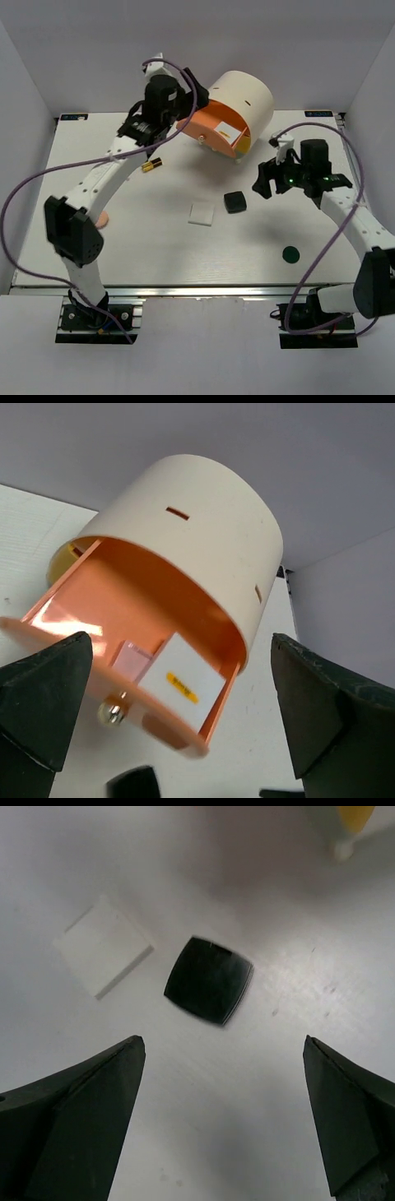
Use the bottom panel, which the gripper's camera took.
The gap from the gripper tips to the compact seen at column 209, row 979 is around 6 inches.
